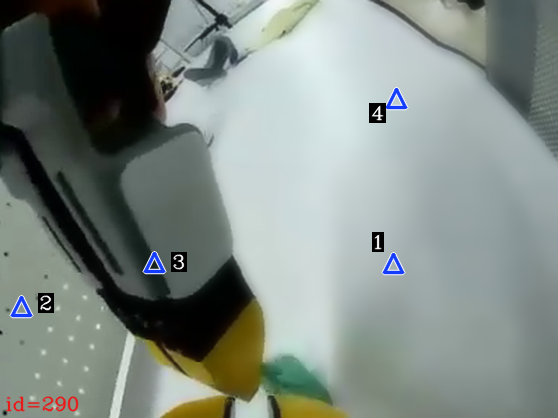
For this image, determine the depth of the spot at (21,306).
The distance between the lens and the spot at (21,306) is 19.7 cm.
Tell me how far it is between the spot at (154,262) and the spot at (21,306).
Going straight from the spot at (154,262) to the spot at (21,306) covers 28.3 cm.
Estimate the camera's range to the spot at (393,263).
The spot at (393,263) appears at a camera distance of 15.9 cm.
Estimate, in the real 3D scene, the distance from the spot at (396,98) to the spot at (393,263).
The distance separating the spot at (396,98) and the spot at (393,263) is roughly 16.1 cm.
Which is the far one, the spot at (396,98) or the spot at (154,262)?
Of the spot at (396,98) and the spot at (154,262), the more remote from the camera is the spot at (396,98).
